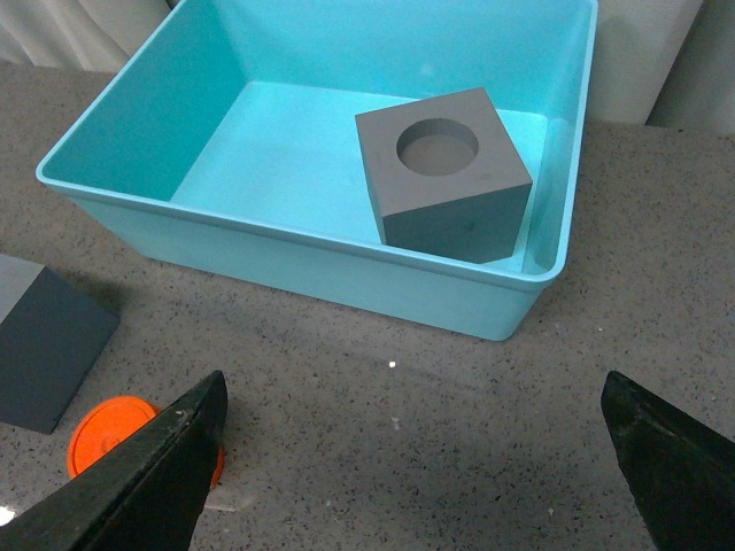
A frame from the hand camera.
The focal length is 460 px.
[request] From this vantage point, how far off is point 26,185?
[reply] 17.1 in
[request] I need the depth offset of point 530,80 relative to point 22,324, please.
[reply] 4.0 in
[request] Which is closer to where the photo was taken from, point 339,212 or point 424,464?
[reply] point 424,464
[request] How far is point 103,66 from where the picture was taken?
[reply] 20.2 in
[request] Range to point 309,300?
[reply] 13.1 in
[request] what is distance between point 309,300 and point 103,66
[reply] 16.0 in
